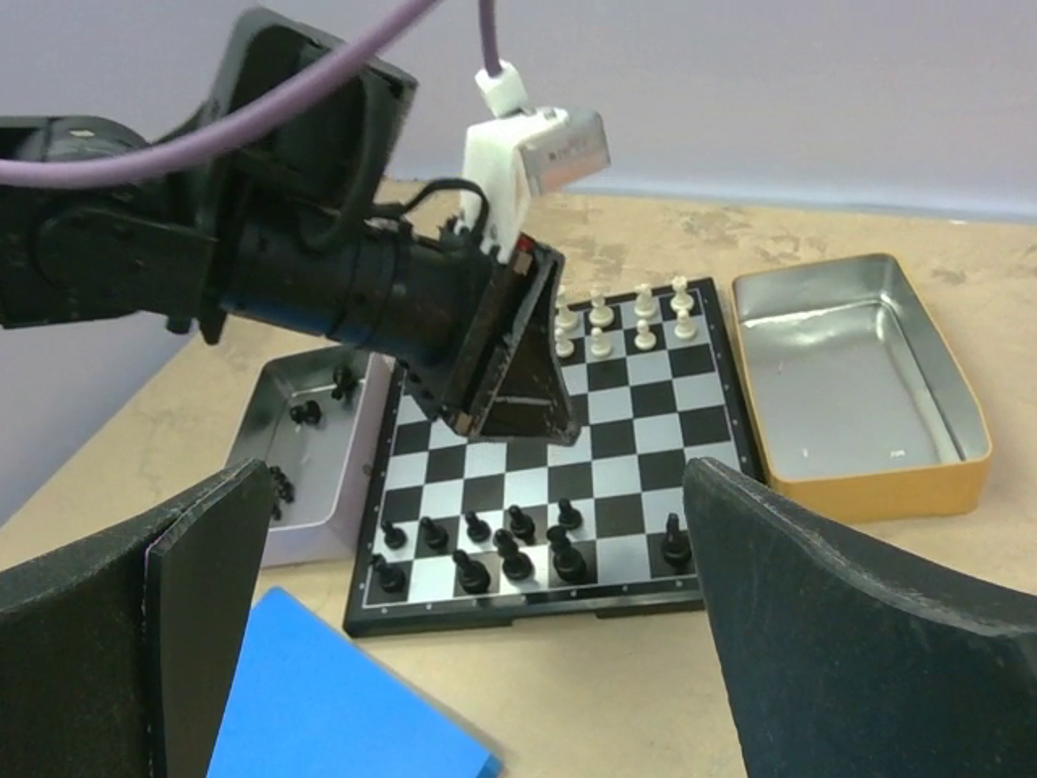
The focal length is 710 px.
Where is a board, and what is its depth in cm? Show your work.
Location: (658, 401)
Edges: (374, 473), (753, 439)
Size in pixels = √((753 - 374)² + (473 - 439)²) = 381 px
Physical size ≈ 27.7 cm
Distance = focal length × physical size / size in pixels = 710 × 27.7 / 381 = 51.6 cm
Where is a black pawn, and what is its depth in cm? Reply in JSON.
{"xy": [472, 574], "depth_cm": 45.4}
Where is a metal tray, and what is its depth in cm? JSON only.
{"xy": [872, 433], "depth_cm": 45.5}
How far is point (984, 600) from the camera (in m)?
0.075
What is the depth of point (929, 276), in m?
0.530
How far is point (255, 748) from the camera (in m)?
0.435
